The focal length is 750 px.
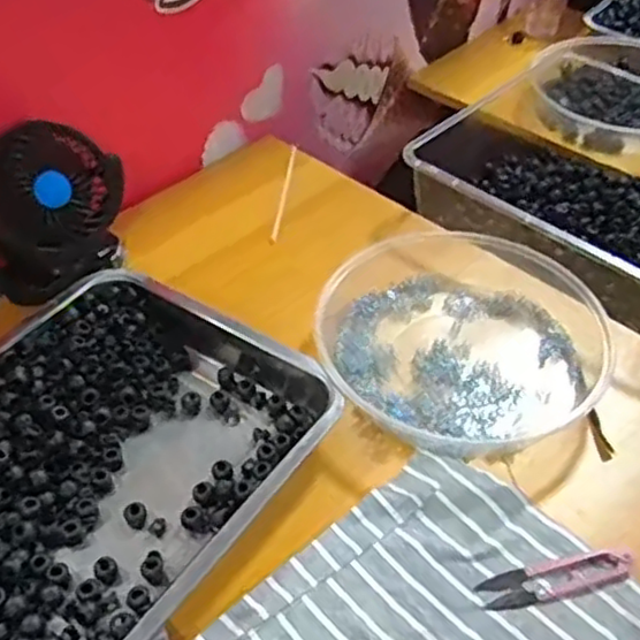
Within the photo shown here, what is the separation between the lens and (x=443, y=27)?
1050 mm

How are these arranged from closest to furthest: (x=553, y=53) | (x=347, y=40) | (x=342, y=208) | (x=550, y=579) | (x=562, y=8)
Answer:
1. (x=550, y=579)
2. (x=342, y=208)
3. (x=347, y=40)
4. (x=553, y=53)
5. (x=562, y=8)

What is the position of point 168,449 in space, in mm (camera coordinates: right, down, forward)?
(-111, 96, 552)

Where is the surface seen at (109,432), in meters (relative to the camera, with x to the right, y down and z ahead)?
(-0.154, 0.083, 0.550)

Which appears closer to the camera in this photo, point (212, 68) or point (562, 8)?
point (212, 68)

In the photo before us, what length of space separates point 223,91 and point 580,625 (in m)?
0.602

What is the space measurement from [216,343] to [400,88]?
56.6 centimetres

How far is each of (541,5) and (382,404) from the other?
804mm

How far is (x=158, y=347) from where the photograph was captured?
609 millimetres

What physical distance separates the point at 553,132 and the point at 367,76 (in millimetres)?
241

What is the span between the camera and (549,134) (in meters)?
0.937

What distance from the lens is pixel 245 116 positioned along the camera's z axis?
82.7cm

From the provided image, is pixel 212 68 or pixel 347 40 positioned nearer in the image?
pixel 212 68

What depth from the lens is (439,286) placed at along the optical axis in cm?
66.8

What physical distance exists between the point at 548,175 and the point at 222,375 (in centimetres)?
41.8

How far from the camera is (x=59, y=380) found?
560mm

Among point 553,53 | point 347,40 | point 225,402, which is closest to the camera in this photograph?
point 225,402

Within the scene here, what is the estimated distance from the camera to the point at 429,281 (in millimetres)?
668

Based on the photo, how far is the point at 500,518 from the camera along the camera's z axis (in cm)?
50.4

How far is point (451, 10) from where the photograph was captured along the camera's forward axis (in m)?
1.047

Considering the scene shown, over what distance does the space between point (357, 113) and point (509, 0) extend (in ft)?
1.073

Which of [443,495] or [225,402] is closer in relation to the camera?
[443,495]

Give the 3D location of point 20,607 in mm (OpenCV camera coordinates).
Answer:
(-182, 174, 451)
